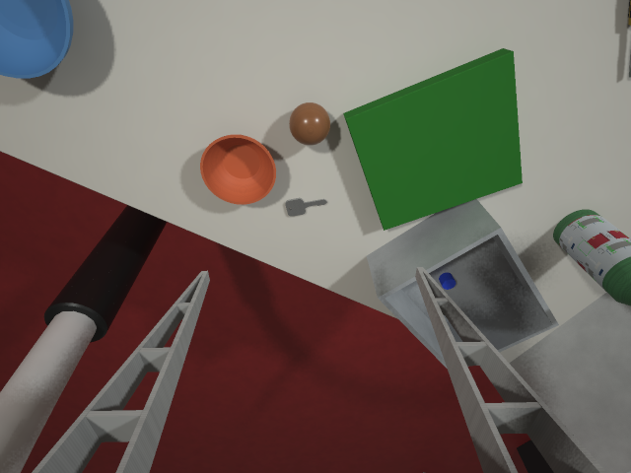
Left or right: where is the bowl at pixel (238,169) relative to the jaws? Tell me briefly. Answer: Left for the bowl at pixel (238,169).
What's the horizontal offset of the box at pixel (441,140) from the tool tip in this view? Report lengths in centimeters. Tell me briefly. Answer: 14.9 centimeters to the right or so.
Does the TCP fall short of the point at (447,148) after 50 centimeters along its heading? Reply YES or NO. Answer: NO
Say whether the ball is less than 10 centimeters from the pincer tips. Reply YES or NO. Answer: NO
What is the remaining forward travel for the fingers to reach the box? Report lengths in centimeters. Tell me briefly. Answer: Estimated 27.2 centimeters.
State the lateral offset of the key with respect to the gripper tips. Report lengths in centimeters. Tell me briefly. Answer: 1.3 centimeters to the left, more or less.
